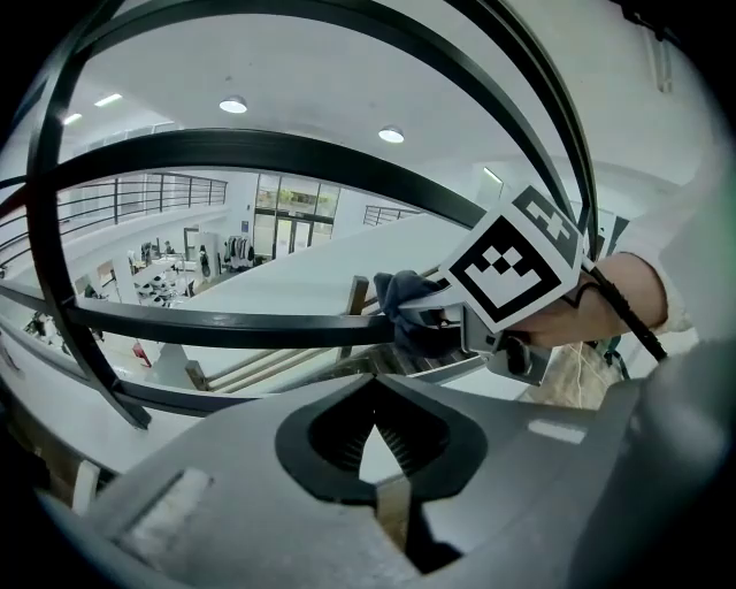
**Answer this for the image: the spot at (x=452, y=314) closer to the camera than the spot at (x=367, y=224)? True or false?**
true

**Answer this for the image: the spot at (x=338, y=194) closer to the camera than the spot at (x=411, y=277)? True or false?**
false

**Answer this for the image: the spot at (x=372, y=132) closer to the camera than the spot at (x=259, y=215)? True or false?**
true

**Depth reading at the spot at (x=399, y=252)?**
about 1.9 m

